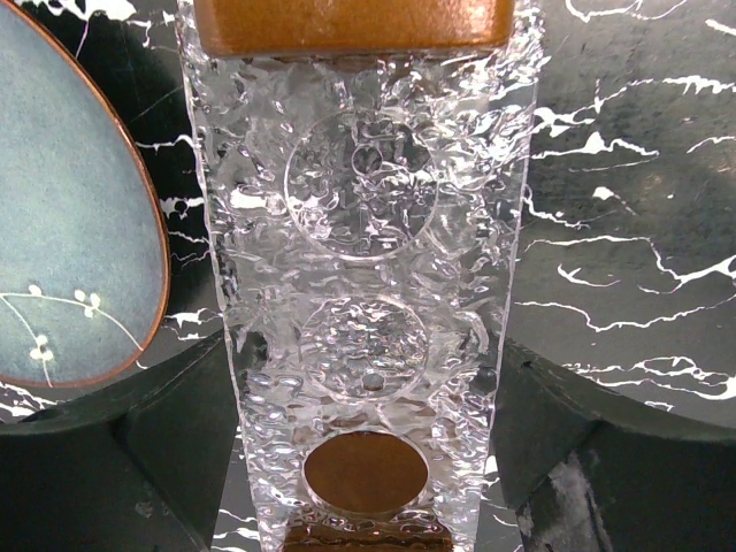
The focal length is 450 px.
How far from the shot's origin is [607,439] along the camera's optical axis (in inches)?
2.65

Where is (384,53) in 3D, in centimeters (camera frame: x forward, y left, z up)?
(8.1, -0.3, 4.1)

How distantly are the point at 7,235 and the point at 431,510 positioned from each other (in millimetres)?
251

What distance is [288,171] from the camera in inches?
3.97

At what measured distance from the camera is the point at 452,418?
13.0 cm

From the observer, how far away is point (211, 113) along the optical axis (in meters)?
0.096

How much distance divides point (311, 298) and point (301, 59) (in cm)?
5.5

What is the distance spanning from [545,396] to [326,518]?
0.326 feet

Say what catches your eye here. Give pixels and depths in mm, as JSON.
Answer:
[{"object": "tray", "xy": [362, 288], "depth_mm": 113}]

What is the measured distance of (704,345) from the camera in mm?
209

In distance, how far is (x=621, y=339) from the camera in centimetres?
21.4

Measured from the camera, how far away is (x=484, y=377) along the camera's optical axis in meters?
0.123

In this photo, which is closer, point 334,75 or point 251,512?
point 334,75

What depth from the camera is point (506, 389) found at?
117 millimetres

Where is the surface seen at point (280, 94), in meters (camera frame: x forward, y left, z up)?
(0.093, 0.019, 0.039)

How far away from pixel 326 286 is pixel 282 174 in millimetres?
30

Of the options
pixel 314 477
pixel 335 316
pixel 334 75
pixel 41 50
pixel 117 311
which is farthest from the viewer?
pixel 117 311
